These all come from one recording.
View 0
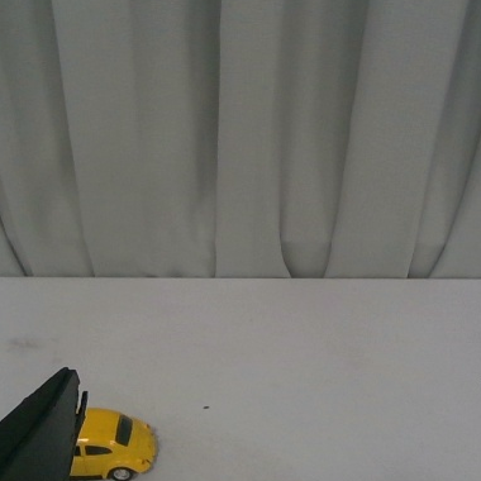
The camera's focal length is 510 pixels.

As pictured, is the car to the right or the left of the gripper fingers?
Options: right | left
left
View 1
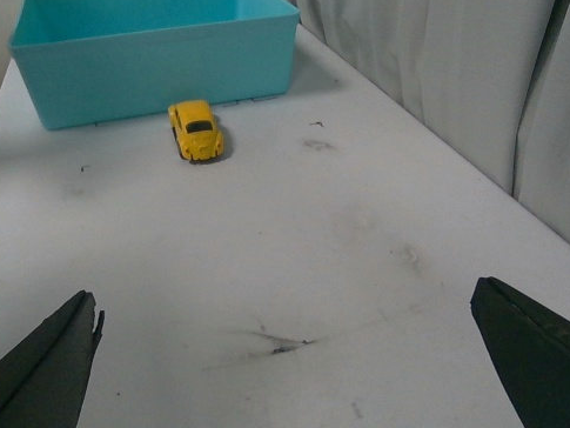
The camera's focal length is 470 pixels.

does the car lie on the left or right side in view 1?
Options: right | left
left
